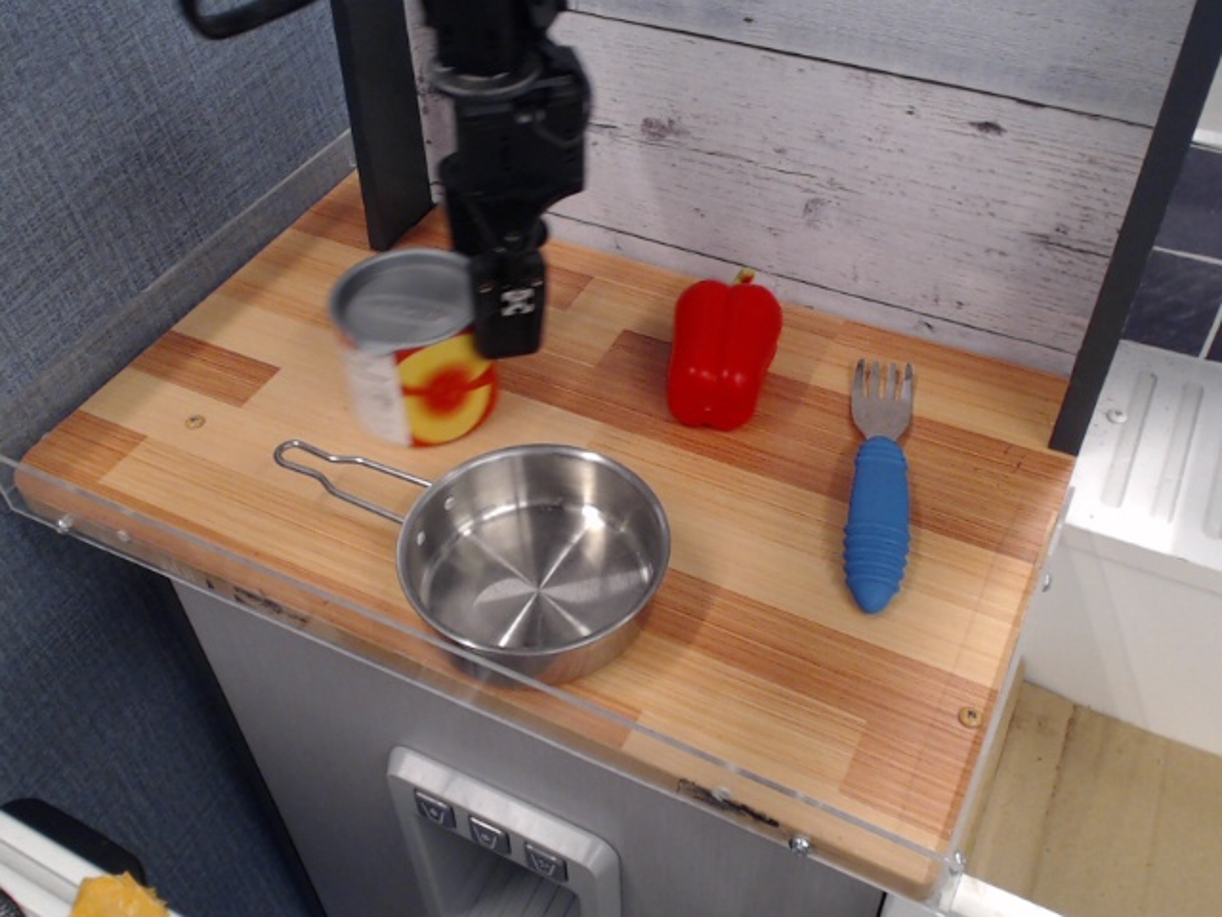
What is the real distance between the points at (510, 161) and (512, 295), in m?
0.05
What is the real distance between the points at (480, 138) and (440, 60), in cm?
3.0
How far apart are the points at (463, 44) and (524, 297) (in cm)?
9.0
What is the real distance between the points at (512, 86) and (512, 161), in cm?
3.2
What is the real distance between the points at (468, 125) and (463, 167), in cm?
2.4
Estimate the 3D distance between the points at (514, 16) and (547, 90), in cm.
2.9
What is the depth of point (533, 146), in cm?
42.7
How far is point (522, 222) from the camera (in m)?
0.42
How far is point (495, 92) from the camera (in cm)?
40.3
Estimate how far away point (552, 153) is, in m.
0.43
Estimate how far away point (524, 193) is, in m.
0.44
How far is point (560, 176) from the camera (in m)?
0.44
